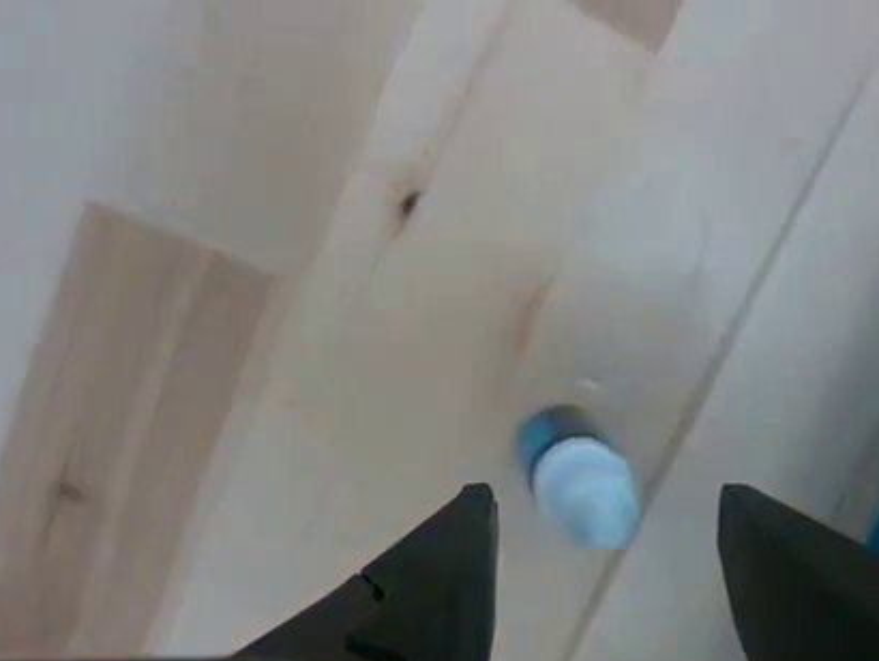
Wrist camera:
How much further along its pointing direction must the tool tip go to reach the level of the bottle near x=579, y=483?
That'd be 0.019m.

